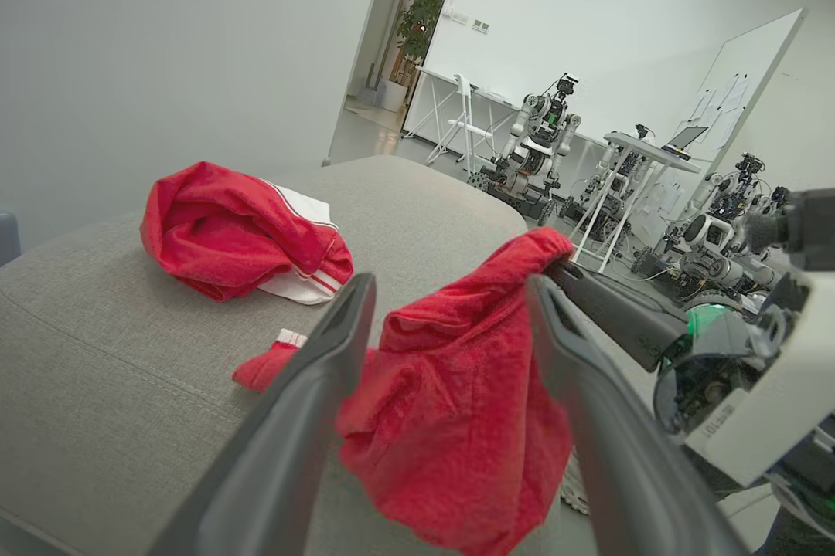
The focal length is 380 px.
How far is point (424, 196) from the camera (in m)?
0.79
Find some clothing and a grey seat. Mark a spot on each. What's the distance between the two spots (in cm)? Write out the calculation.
Clothing: at (238, 234), depth: about 31.1 cm
Grey seat: at (97, 404), depth: about 25.9 cm
Difference across the image: about 14.8 cm
Depth difference = 31.1 - 25.9 = 5.2 cm
Straight-line distance = sqrt(difference across the image^2 + depth difference^2) = sqrt(14.8^2 + 5.2^2) = 15.7 cm
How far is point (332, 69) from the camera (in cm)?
110.9
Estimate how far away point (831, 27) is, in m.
2.43
